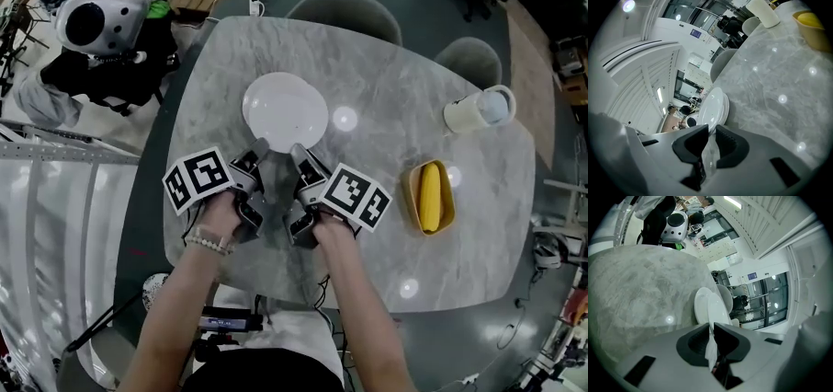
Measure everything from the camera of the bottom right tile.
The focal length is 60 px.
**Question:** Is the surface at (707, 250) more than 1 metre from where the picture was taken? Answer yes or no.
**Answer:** yes

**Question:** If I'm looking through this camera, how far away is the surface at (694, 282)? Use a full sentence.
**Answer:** Seen from the camera, the surface at (694, 282) lies at a depth of 0.18 metres.

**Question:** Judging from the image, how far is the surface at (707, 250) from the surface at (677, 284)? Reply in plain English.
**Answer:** Straight-line distance, the surface at (707, 250) to the surface at (677, 284): 3.03 metres.

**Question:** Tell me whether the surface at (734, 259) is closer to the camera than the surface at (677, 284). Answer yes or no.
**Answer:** no

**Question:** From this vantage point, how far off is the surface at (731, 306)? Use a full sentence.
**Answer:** The distance from the camera to the surface at (731, 306) comes out to 0.49 metres.

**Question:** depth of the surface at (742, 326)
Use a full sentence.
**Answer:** The depth of the surface at (742, 326) is 3.23 metres.

